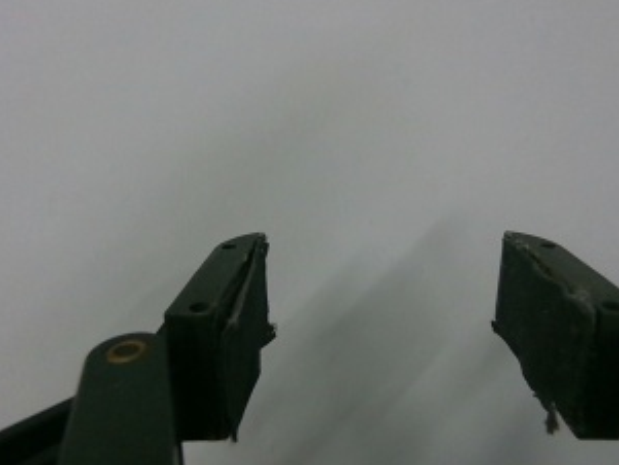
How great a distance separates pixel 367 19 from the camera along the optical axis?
0.529 feet

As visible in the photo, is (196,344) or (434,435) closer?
(196,344)

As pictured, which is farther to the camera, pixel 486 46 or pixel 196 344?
pixel 486 46

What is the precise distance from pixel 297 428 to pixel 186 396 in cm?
5.9

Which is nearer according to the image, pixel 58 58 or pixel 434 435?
pixel 434 435

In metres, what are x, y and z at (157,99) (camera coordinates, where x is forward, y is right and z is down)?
(0.161, -0.053, -0.046)

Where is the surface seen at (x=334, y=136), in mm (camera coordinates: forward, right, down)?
(149, 9, -32)

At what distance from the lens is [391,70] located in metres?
0.15

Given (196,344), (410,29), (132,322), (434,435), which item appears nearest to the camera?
(196,344)

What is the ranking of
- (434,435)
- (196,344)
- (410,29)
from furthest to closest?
(410,29)
(434,435)
(196,344)

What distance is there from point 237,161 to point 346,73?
0.05 metres

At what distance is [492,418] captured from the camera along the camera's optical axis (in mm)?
117

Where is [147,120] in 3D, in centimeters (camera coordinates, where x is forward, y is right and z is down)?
(15.9, -5.5, -3.9)

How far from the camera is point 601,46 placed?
0.487 feet

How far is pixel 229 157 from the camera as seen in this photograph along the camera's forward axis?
5.93 inches

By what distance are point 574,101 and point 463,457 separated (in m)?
0.12

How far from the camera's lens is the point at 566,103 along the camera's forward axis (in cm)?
14.3

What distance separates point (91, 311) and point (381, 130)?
107 mm

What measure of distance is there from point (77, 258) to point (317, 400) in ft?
0.28

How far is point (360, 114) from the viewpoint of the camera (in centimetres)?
15.0

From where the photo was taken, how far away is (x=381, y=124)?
148mm

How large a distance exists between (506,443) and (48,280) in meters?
0.14

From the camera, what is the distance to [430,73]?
152mm
